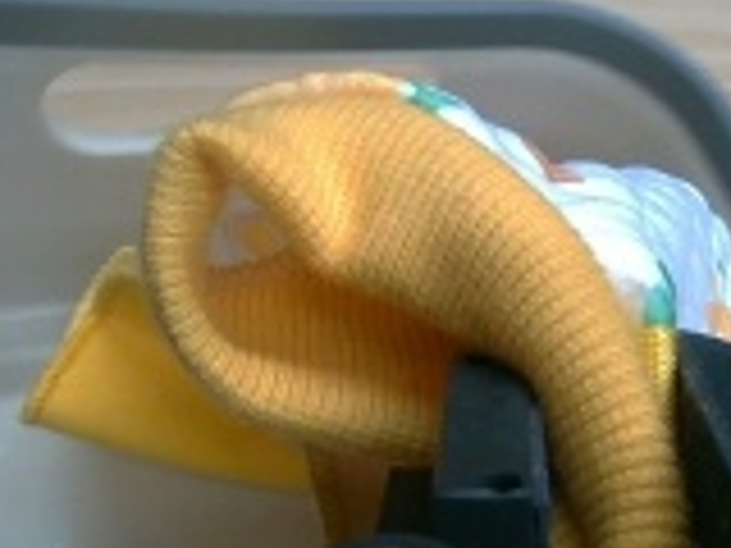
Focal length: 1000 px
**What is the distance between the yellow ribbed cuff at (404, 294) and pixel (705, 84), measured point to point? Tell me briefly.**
Taking depth into account, the yellow ribbed cuff at (404, 294) and pixel (705, 84) are 144 millimetres apart.

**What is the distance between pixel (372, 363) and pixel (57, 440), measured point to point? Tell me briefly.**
Taking depth into account, pixel (372, 363) and pixel (57, 440) are 142 millimetres apart.

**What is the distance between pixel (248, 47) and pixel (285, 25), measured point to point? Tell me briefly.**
Taking depth into account, pixel (248, 47) and pixel (285, 25) are 9 millimetres apart.

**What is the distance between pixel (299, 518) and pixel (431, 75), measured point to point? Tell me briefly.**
Taking depth into account, pixel (299, 518) and pixel (431, 75) are 106 millimetres apart.

